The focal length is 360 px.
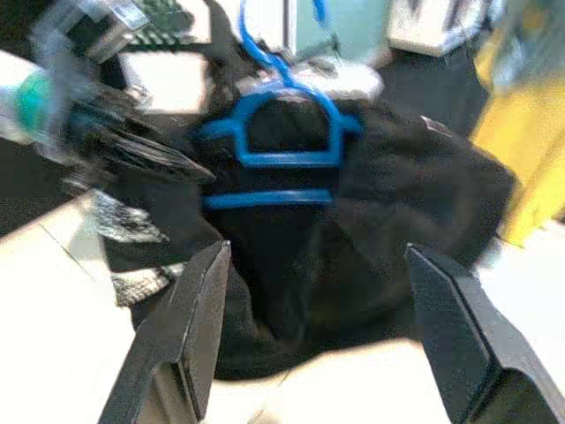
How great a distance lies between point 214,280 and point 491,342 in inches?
2.53

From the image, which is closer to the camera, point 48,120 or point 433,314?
point 433,314

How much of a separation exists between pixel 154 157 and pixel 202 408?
0.194m

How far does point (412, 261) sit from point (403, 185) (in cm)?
13.3

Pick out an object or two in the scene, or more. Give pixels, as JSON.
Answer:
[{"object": "hanger", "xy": [282, 132]}]

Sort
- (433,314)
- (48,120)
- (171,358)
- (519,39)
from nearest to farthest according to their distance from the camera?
(171,358)
(433,314)
(48,120)
(519,39)

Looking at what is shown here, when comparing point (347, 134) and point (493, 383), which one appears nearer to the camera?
point (493, 383)

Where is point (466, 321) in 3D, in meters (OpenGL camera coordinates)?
(0.040, -0.024, -0.076)

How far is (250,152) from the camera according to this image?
251mm

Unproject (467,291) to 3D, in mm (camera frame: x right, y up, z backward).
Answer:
(43, -19, -82)

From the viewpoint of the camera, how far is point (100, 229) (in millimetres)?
262

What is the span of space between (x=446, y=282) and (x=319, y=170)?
16.9 centimetres

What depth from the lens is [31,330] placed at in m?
0.953

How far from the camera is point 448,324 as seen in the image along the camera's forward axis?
8.3 centimetres

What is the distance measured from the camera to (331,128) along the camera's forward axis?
241 mm

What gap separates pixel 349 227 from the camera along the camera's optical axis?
0.784ft

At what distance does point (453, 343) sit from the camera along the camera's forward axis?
0.081m

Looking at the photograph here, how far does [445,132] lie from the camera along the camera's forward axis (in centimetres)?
22.9
